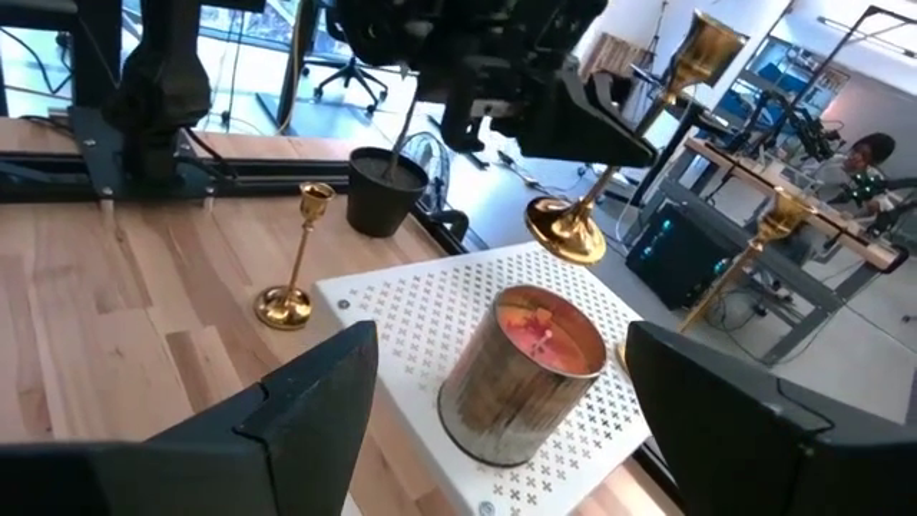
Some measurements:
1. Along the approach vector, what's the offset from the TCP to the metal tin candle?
114 mm.
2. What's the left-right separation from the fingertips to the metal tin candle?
Right: 22 mm.
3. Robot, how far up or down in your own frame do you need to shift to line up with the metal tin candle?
Down: 85 mm.
